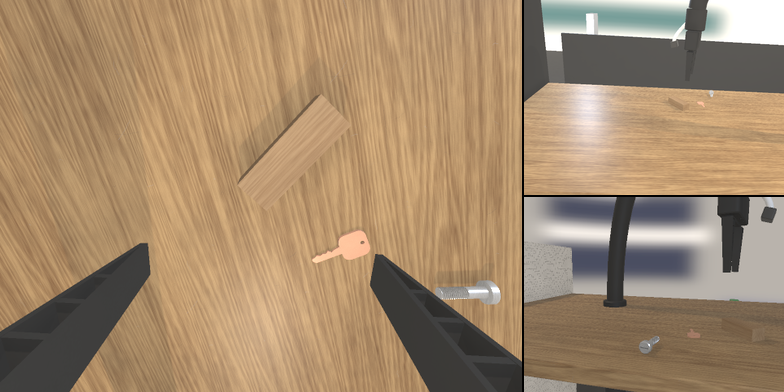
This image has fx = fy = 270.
Relative to the camera, is the block at (293, 152) nearer than point (346, 310)? Write 1 for yes and 0 for no.
1
Order the key at (347, 246) and point (253, 92) by distance to the camera: which is closest?
point (253, 92)
Out of point (253, 385) and the bolt at (476, 291), which one is the farther away?
point (253, 385)
